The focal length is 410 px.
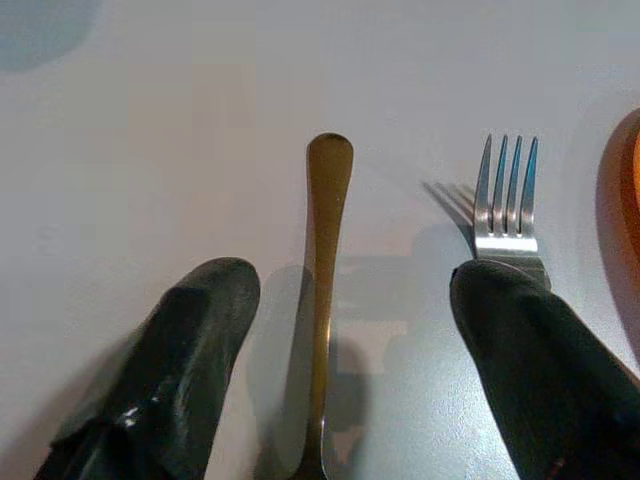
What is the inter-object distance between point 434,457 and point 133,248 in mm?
116

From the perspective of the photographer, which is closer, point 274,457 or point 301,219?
point 274,457

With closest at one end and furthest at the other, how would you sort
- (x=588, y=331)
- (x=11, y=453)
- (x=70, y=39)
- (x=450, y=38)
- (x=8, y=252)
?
(x=588, y=331) → (x=11, y=453) → (x=8, y=252) → (x=70, y=39) → (x=450, y=38)

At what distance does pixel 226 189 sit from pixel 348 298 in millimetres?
63

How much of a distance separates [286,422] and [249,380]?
0.053ft

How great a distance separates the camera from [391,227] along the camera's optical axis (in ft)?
0.51

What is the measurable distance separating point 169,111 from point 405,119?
0.11 m

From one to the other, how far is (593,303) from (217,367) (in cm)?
14.1

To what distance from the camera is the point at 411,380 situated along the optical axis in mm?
127

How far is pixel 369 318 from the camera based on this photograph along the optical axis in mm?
136

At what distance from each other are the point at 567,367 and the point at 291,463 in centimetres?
7.9

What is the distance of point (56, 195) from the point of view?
145 millimetres

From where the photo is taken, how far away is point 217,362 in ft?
0.25

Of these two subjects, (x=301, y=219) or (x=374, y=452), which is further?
(x=301, y=219)

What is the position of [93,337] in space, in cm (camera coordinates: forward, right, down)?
(12.2, -7.0, 2.9)

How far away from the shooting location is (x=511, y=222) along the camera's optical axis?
15.5 centimetres

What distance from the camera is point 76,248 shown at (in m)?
0.14

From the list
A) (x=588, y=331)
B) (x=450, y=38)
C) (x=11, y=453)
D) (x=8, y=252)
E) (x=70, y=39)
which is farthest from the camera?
(x=450, y=38)

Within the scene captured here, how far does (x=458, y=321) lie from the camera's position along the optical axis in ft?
0.33

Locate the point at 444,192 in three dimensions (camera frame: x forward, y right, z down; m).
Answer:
(0.168, 0.050, -0.020)

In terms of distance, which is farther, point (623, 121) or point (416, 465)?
point (623, 121)

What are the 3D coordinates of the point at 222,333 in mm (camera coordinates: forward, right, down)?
(79, -20, 18)

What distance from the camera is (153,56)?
0.631ft
